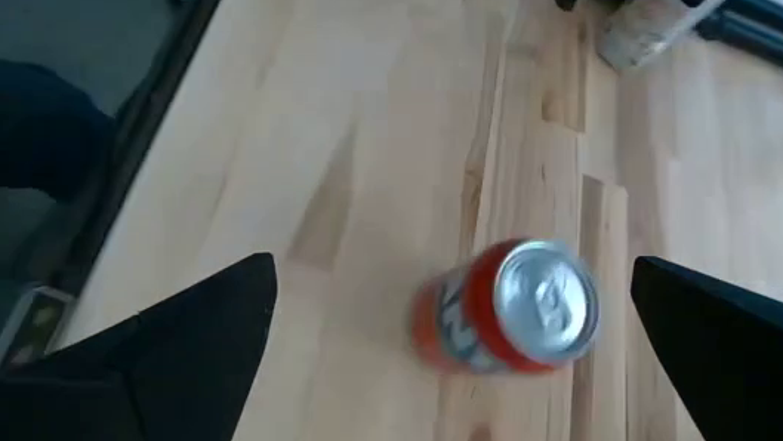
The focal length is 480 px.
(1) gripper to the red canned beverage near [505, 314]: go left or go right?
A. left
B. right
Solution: B. right
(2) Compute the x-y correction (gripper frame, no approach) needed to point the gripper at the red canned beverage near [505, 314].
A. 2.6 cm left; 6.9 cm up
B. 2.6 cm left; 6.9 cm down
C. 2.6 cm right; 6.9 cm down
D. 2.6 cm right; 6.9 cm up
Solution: C. 2.6 cm right; 6.9 cm down
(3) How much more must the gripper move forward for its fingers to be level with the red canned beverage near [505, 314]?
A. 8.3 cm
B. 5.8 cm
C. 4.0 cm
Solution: A. 8.3 cm
